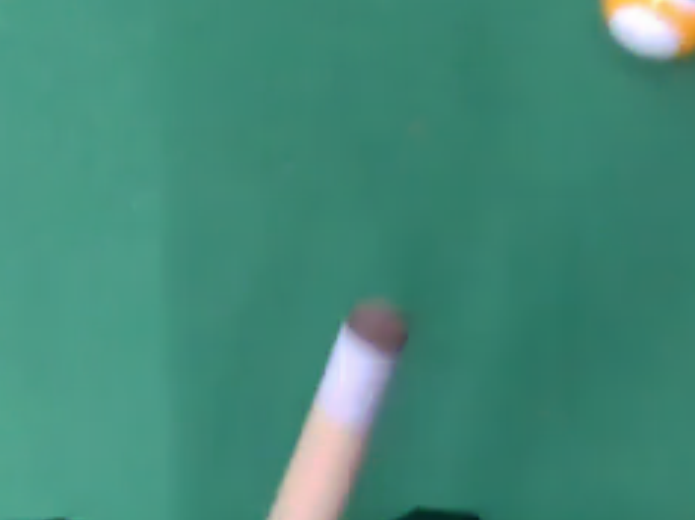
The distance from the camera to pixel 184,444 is 30 cm.
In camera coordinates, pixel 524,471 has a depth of 32 cm.
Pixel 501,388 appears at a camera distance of 31 cm.
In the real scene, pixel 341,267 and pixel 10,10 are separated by 9 cm, point to point.
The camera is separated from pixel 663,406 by 32 cm.
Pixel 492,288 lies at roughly 31 cm from the camera.
